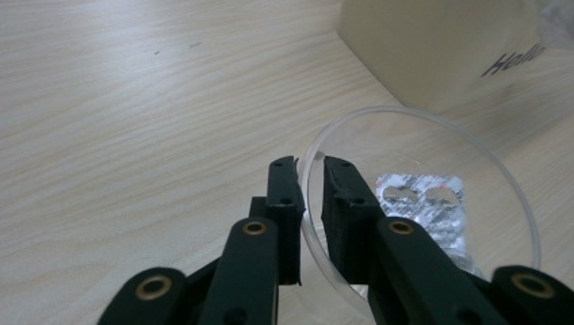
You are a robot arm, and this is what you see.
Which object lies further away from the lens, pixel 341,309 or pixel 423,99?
Pixel 423,99, it's more distant.

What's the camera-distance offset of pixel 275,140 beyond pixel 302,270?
About 46 millimeters.

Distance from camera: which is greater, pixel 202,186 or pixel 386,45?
Pixel 386,45 is the farther one.

